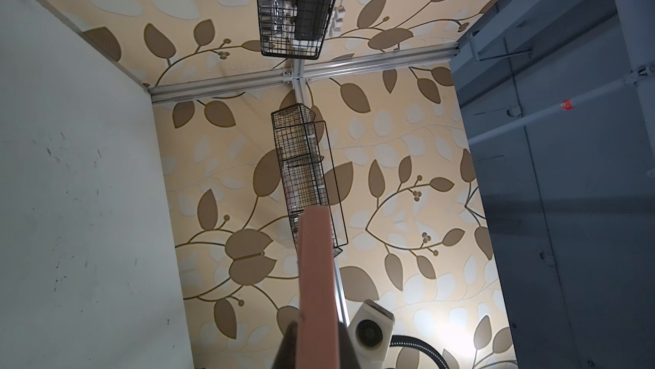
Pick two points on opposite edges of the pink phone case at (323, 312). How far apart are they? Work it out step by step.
Real span ≈ 1.1 cm
Edge pixels: (300, 312), (337, 312)
Span in the image = 337 - 300 = 37 px
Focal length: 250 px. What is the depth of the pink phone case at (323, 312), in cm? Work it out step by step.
Depth = focal length × real span / span in the image = 250 × 1.1 / 37 = 7.4 cm
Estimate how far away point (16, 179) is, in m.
0.299
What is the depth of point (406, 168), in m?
0.819
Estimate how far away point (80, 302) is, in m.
0.353
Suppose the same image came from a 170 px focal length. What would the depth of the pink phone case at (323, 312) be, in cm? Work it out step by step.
Depth = focal length × real span / span in the image = 170 × 1.1 / 37 = 5.1 cm
